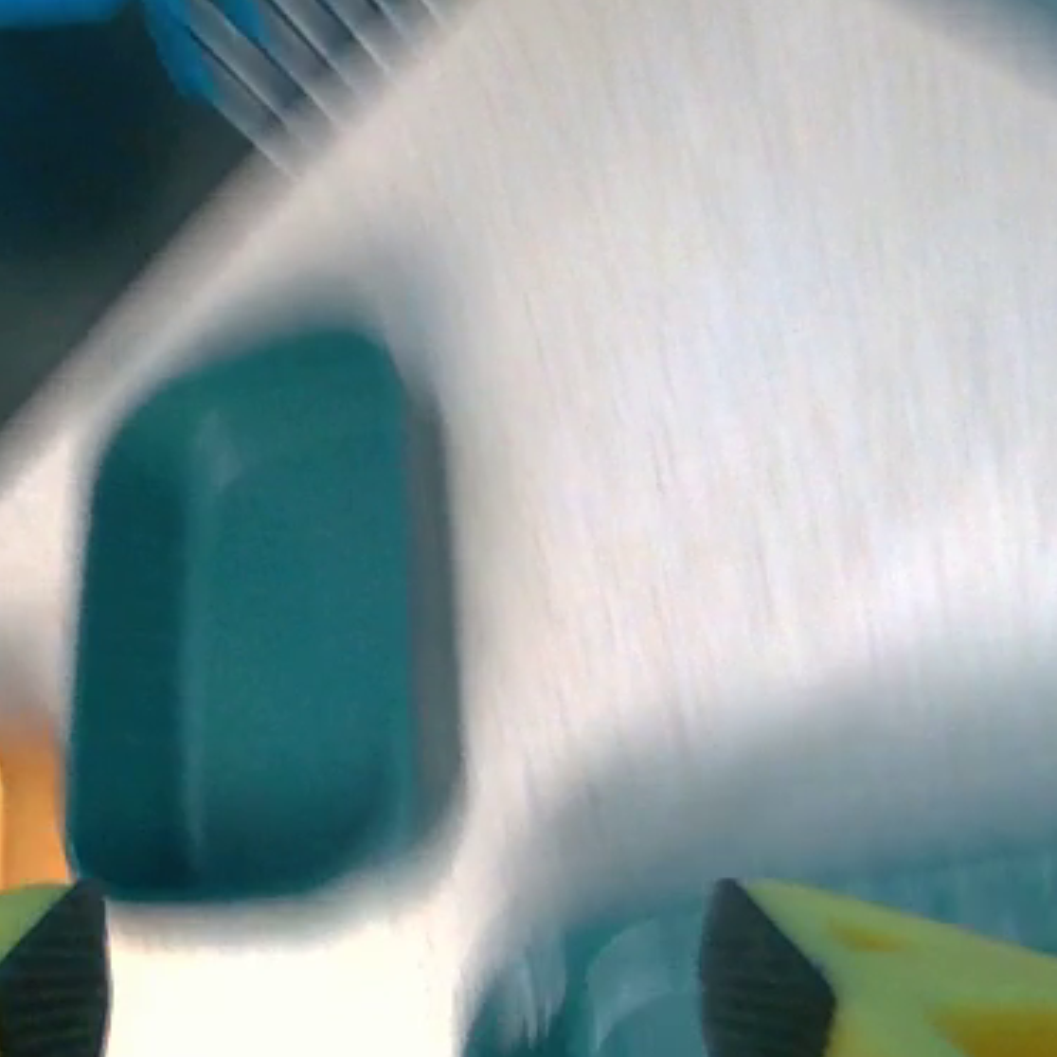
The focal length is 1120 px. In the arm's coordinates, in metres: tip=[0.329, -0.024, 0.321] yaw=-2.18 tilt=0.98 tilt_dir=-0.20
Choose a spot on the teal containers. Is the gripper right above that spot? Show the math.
Teal containers: at (257, 615)
Where the gripper would land: (928, 981)
Gap right in the image ~ -0.247 m
Gap up in the image ~ 0.157 m
Image right, in the arm's axes = (cos(yaw), sin(yaw)) = (cos(-2.18), sin(-2.18)) = (-0.572, -0.820)
Image up, in the arm's axes = (-sin(yaw), cos(yaw)) = (0.820, -0.572)
Move = gap right * image right + gap up * image up = -0.247 * (-0.572, -0.820) + 0.157 * (0.820, -0.572) = (0.270, 0.113) m
New position = tip + move = (0.329, -0.024) + (0.270, 0.113) = (0.599, 0.089) m
Distance to move = sqrt(0.270**2 + 0.113**2) = 0.293 m
Lined up (within 0.02 m)? 0.293 >= 0.02, so no
